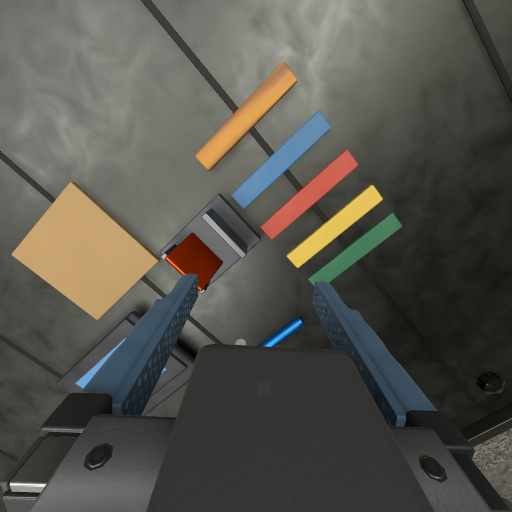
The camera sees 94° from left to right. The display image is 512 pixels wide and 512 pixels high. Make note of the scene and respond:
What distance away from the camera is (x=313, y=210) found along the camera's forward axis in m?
0.396

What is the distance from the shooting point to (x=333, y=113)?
35.1 centimetres

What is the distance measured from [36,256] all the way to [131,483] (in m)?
0.514

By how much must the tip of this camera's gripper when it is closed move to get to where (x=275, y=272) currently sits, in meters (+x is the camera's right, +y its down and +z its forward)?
(0.035, 0.007, 0.265)

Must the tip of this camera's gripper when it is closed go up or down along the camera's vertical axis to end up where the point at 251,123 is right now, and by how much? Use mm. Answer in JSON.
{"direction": "up", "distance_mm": 217}

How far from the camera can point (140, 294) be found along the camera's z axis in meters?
0.445

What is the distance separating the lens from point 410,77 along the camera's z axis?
337 millimetres

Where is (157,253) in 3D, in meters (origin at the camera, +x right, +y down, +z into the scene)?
(-0.175, -0.004, 0.419)

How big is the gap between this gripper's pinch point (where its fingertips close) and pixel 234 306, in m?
0.299

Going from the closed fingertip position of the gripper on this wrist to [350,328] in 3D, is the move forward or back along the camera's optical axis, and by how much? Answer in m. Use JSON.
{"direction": "back", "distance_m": 0.054}

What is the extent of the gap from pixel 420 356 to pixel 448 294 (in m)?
0.146

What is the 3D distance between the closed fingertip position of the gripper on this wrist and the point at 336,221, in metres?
0.275

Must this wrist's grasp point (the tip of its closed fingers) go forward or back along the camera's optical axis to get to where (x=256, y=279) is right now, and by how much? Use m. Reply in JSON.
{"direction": "forward", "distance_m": 0.269}

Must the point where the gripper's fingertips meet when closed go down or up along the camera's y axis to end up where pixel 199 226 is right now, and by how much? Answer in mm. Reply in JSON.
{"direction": "up", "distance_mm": 70}

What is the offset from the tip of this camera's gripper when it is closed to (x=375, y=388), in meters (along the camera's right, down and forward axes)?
(0.042, 0.024, -0.084)

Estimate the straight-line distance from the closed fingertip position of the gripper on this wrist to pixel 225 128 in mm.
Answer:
282

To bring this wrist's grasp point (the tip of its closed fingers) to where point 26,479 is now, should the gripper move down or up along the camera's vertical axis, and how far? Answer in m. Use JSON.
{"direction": "down", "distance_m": 0.023}

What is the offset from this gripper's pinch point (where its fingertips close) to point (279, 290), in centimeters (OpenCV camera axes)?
(4.4, 4.2, 27.6)

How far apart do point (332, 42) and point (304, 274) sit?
34.4cm

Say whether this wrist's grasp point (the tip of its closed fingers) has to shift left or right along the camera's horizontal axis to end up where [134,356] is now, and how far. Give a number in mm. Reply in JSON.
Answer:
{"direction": "left", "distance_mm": 44}
